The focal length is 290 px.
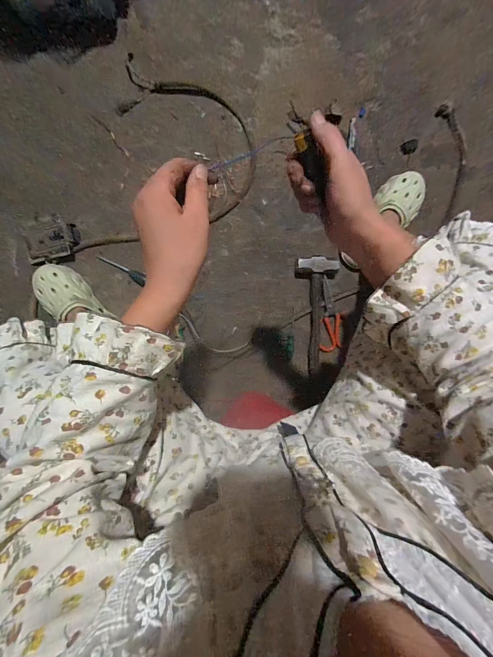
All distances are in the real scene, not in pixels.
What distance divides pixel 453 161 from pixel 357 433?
2.480 feet

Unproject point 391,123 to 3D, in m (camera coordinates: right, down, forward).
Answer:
(0.361, -0.510, 0.743)

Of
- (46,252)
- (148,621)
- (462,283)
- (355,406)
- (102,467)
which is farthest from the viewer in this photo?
(46,252)

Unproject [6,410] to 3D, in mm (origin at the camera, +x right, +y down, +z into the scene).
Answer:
(-245, 85, 298)

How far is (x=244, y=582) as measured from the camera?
19.9cm

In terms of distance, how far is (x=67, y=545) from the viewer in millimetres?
203

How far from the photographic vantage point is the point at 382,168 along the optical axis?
0.756m

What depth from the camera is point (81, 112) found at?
0.715 meters

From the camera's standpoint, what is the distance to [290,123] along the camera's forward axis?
74.8cm

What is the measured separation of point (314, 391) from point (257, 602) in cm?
59.3

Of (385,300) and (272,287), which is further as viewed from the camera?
(272,287)

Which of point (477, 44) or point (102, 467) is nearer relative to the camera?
point (102, 467)

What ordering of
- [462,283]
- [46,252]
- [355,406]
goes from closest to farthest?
[462,283]
[355,406]
[46,252]

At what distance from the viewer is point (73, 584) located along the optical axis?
0.608 ft

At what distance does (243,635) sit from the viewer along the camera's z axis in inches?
6.60

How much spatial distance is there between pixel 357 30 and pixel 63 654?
1128mm

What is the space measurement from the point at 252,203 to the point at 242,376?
455mm

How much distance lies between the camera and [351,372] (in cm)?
48.5

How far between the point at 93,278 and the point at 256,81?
0.638m

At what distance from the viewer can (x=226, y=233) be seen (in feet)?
2.519

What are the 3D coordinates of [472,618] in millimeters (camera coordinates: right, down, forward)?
(125, 160, 159)

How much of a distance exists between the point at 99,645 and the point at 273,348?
66.3 centimetres
